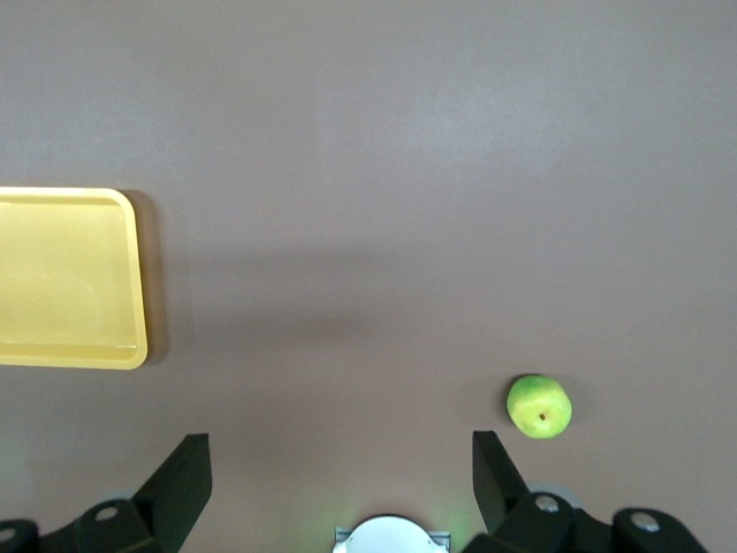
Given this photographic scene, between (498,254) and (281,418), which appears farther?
(281,418)

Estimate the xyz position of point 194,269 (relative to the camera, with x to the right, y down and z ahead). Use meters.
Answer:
(-0.258, -0.014, 0.647)

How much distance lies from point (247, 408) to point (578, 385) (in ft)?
1.64

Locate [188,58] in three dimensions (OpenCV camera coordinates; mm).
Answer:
(-242, -291, 584)

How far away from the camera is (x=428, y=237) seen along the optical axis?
2.011 ft

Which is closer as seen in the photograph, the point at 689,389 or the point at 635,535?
the point at 635,535

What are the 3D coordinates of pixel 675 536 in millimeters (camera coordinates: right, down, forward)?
(63, 53, 91)

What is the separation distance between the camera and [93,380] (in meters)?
0.70

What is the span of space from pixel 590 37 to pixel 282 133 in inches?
15.93

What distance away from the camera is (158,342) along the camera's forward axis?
67.8 cm

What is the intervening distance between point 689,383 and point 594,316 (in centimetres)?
17.2

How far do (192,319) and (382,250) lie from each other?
0.997 ft

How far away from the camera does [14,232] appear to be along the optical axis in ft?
2.15

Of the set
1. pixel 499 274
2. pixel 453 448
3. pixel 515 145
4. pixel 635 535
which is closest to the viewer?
pixel 635 535

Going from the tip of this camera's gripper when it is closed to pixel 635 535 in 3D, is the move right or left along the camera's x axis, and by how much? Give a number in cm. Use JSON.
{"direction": "right", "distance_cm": 6.6}

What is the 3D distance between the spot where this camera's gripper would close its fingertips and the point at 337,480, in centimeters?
60.8

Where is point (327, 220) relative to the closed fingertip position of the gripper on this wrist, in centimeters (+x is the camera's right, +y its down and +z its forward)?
(-5.0, -14.0, 45.4)

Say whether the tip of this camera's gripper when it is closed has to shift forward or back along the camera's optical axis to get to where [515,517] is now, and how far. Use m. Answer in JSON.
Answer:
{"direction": "back", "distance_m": 0.063}

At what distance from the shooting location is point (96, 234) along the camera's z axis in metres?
0.64

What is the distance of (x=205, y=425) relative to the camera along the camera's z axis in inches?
27.73

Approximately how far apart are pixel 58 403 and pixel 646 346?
90.9 cm

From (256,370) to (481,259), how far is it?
1.219 ft

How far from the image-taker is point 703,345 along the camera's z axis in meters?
0.62

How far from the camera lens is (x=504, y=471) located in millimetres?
120

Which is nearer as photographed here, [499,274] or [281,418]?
[499,274]

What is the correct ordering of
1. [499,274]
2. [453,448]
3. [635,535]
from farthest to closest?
1. [453,448]
2. [499,274]
3. [635,535]

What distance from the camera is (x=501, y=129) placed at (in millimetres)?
574
